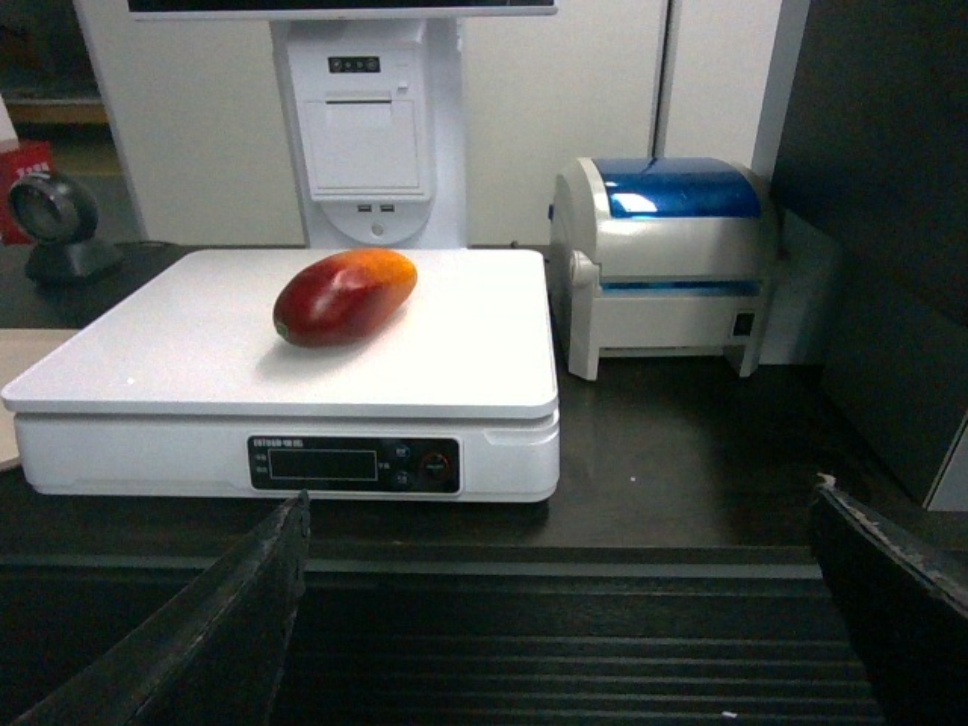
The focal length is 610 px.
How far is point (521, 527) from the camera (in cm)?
39.9
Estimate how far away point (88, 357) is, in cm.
42.1
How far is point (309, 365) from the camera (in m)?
0.41
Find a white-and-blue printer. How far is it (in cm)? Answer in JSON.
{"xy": [663, 242], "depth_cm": 49.5}
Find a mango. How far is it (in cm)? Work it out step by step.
Location: (338, 301)
Edge pixels: (325, 258), (365, 337)
Span in the image = sqrt((365 - 325)**2 + (337 - 258)**2) = 89 px
Actual span ~ 6.0 cm
Distance = focal length * actual span / span in the image = 610 * 6.0 / 89 = 41.1 cm
